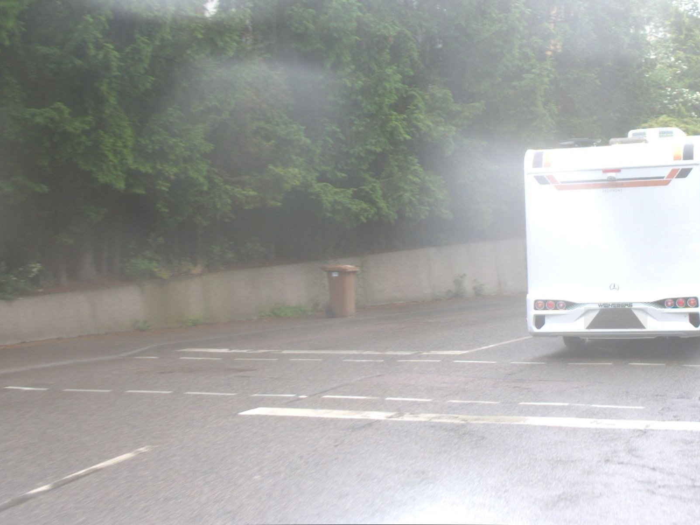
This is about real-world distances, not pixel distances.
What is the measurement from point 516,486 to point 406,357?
10046 millimetres

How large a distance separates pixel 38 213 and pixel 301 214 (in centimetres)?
756

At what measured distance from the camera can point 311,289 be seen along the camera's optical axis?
28504 millimetres

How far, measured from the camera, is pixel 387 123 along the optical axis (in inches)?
1121

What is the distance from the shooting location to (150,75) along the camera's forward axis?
852 inches

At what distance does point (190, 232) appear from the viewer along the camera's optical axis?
2657cm

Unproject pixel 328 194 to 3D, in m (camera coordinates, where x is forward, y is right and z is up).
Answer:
(26.72, -0.38, 1.20)

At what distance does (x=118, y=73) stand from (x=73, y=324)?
381 cm

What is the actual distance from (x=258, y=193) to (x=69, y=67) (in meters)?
5.60

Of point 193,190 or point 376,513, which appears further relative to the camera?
point 193,190

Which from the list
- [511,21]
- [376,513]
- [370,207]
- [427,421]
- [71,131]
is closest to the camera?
[376,513]

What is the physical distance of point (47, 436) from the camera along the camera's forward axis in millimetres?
11541

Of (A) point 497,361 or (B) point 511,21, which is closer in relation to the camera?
(A) point 497,361

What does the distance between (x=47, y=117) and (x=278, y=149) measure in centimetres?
613

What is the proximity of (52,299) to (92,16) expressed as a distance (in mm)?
4065

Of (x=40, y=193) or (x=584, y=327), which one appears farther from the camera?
(x=40, y=193)

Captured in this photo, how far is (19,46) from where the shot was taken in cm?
2088

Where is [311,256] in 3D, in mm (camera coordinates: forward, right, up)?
(29471, -760, 114)

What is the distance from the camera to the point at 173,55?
23267 mm

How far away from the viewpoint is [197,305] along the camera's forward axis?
984 inches

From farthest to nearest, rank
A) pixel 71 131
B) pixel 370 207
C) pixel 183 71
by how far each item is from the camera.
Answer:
1. pixel 370 207
2. pixel 183 71
3. pixel 71 131

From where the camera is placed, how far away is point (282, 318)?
89.1ft

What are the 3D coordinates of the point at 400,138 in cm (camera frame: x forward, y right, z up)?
(3031, 102, 248)
